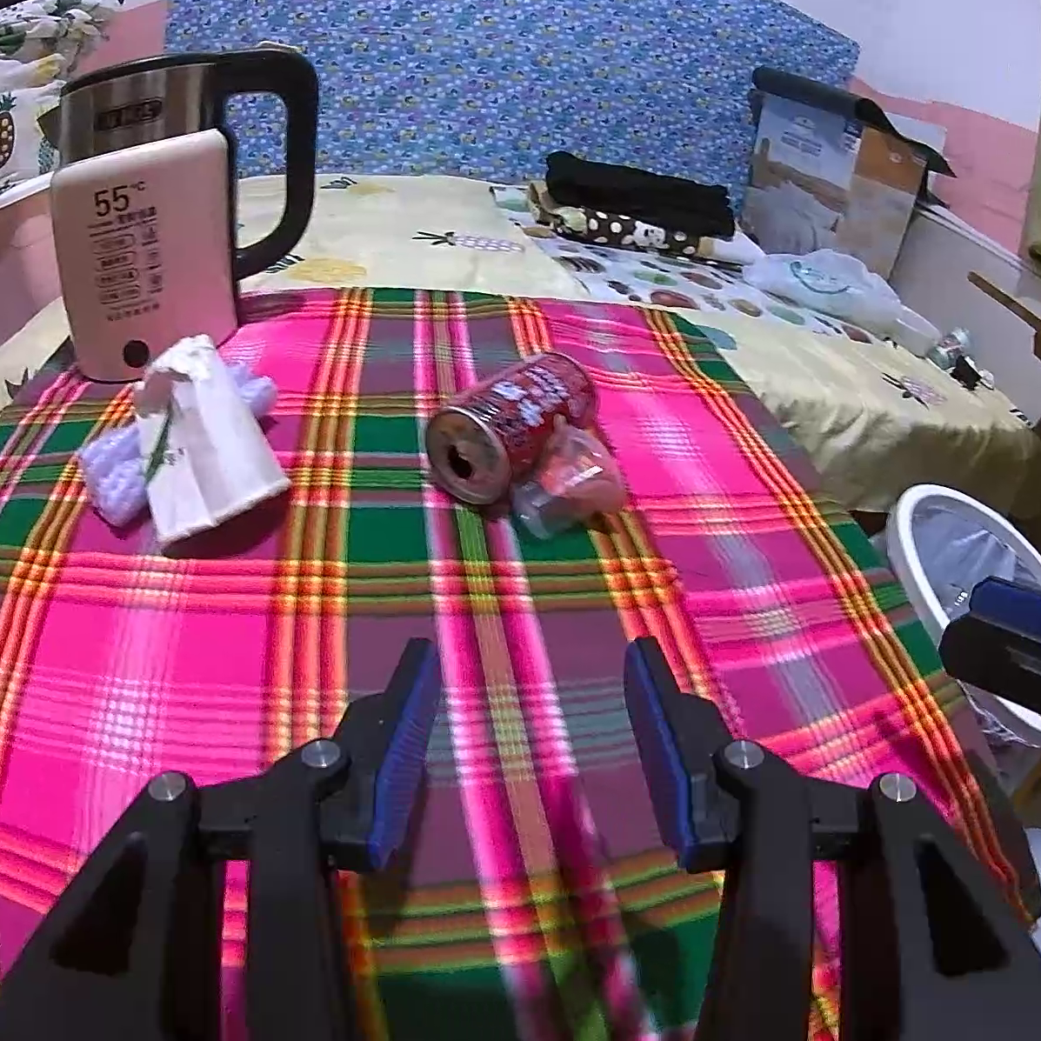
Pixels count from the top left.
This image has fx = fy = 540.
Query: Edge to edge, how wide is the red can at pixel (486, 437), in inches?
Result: 1.7 inches
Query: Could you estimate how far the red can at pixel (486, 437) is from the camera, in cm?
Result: 22.5 centimetres
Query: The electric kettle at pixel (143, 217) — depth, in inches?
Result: 8.7 inches
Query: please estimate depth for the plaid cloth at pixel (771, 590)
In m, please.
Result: 0.245 metres
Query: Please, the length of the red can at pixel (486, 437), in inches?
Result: 3.7 inches
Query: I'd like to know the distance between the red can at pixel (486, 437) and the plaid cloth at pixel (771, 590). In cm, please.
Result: 15.6 centimetres
